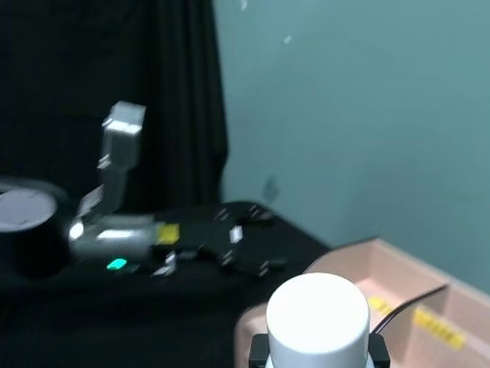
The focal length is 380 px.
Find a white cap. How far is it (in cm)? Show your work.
Location: (318, 311)
Endpoints: (268, 333), (368, 333)
Span in pixels = 368 - 268 = 100 px
Actual span ≈ 3.1 cm
Depth = focal length × actual span / span in pixels = 380 × 3.1 / 100 = 11.8 cm
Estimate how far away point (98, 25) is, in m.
0.809
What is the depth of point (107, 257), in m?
0.393
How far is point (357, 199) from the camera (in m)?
0.672
